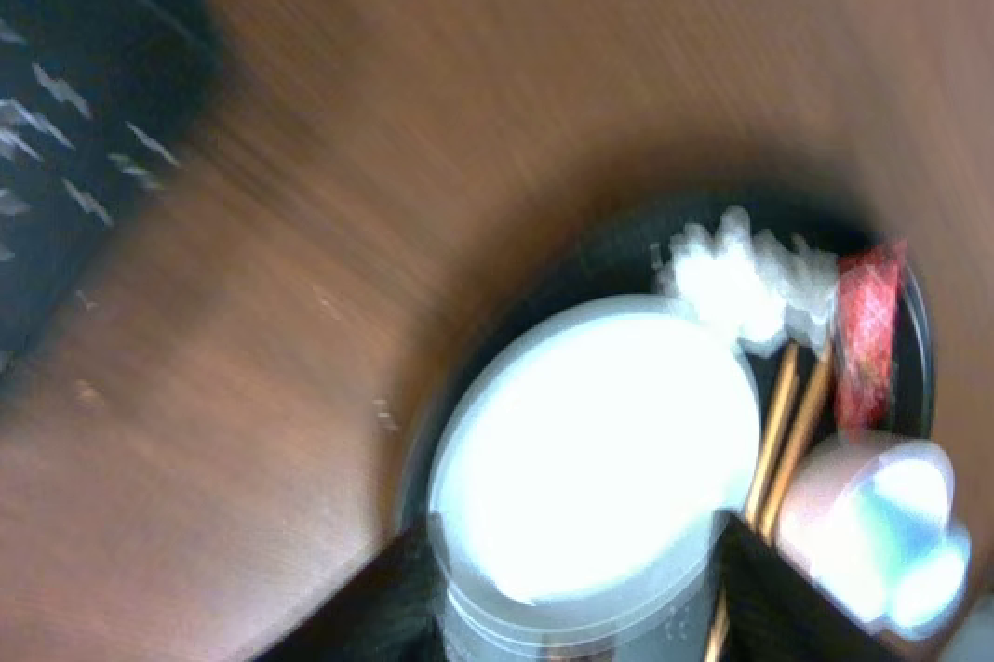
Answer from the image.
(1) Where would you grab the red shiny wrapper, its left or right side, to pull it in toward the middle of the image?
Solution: Left.
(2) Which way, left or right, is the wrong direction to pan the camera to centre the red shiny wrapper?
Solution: Left.
